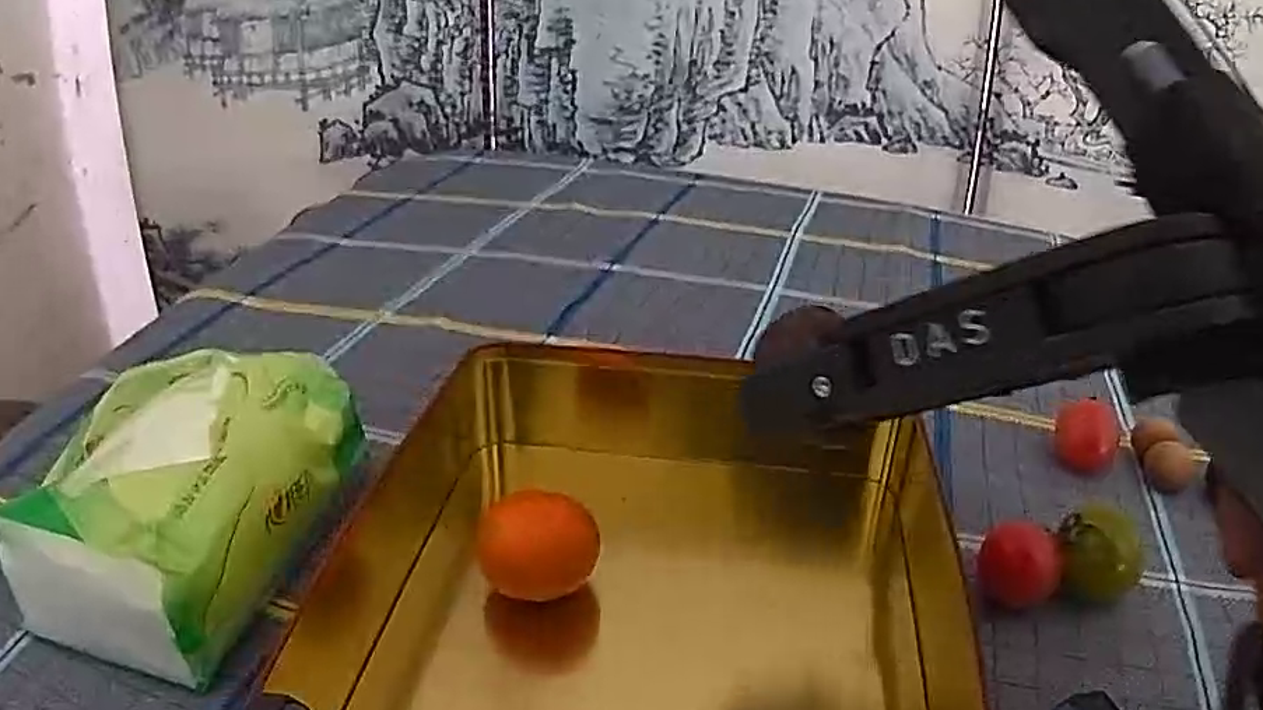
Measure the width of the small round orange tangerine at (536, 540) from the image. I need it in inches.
I'd estimate 1.5 in.
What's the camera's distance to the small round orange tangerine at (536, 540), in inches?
Roughly 10.4 in from the viewpoint.
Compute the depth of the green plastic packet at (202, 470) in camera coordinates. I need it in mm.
Maybe 240 mm.
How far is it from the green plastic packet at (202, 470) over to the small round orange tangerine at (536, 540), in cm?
Estimated: 11.0 cm.
